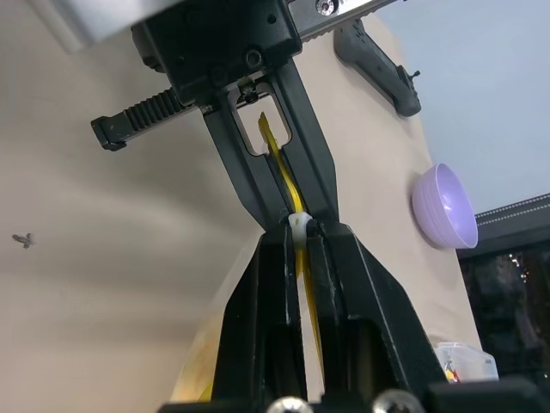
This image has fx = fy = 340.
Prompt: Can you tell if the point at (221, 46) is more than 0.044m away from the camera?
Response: Yes.

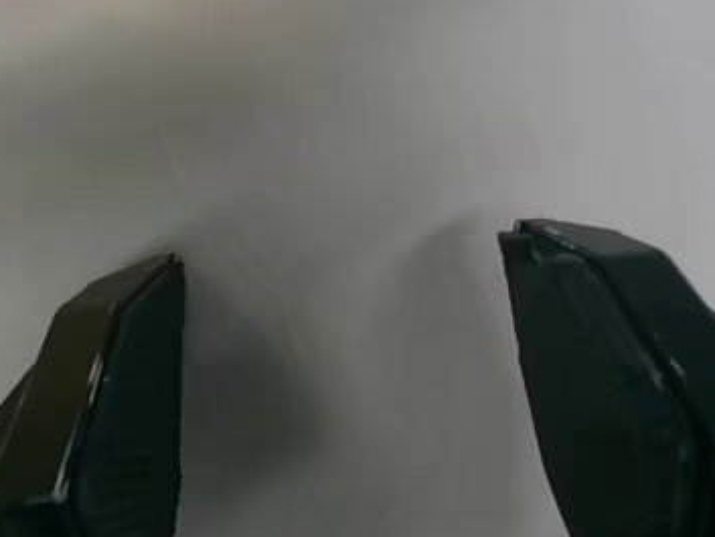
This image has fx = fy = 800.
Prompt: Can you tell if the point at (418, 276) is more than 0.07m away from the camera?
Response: Yes.

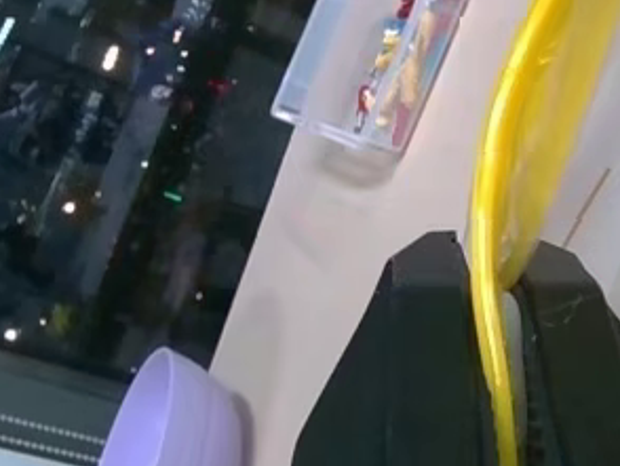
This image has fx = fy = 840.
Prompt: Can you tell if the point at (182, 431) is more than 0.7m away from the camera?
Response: No.

